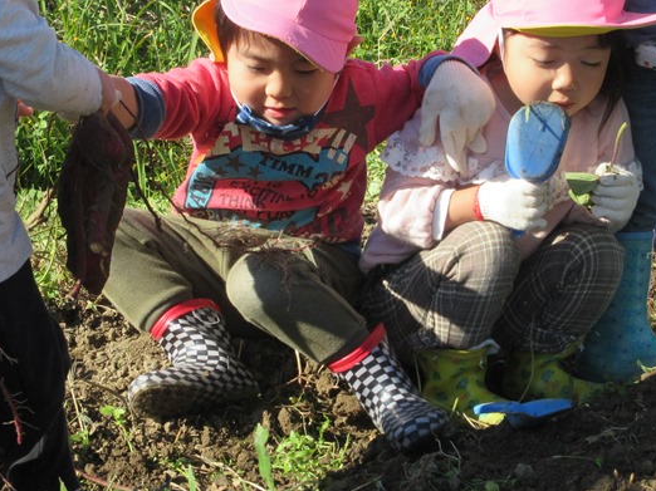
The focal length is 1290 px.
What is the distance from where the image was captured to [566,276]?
3.29 metres

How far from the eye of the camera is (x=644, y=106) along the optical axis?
11.2 feet

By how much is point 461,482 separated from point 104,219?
95cm

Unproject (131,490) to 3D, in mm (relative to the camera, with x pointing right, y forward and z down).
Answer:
(-444, 2931, 553)

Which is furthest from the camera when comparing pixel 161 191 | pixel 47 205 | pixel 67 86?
pixel 161 191

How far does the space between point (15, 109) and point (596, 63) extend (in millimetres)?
1486

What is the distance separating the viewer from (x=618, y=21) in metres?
3.08

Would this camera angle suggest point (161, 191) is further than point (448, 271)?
Yes

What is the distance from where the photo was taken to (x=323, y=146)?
3.24 metres

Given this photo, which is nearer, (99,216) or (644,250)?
(99,216)

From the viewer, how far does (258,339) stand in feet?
11.4

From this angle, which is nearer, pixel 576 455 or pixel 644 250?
pixel 576 455

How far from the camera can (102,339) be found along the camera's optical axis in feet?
11.8

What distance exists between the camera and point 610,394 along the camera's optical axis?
10.5 ft

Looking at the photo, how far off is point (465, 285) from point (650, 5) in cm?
89

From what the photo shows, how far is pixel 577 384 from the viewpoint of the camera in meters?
3.40

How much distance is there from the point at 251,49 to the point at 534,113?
69cm

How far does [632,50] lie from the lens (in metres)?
3.37

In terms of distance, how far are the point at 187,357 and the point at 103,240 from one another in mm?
585

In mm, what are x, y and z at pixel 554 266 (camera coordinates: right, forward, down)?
(577, 3296, 54)

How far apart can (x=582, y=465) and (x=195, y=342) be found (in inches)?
39.4

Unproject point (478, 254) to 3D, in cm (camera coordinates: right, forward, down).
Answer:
(37, 318, 2)

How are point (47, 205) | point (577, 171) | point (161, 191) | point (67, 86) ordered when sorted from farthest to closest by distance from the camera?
1. point (161, 191)
2. point (577, 171)
3. point (47, 205)
4. point (67, 86)
